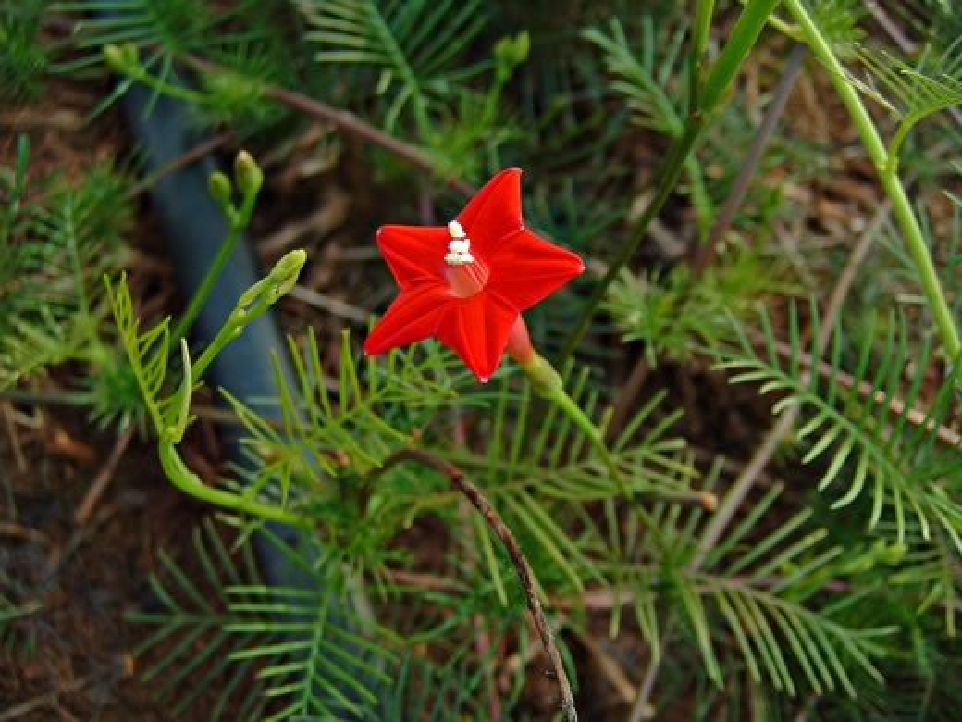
- sensor-to-flower center distance: 0.122 m.
- dist the flower center at <463, 263> to the surface at <393, 380>: 0.023 m.
- the thin green stalk at <213, 493> z distance from camera: 0.128 m.
- 3D dist the green flower stem at <195, 373> to the thin green stalk at <213, 493>: 0.018 m.
- greater camera distance (the green flower stem at <195, 373>, the surface at <111, 521>): The surface at <111, 521>.
- the surface at <635, 286> depth estimate: 0.179 m.
- the surface at <393, 380> range from camera: 0.141 m.
- camera depth of the surface at <87, 447>: 0.181 m.
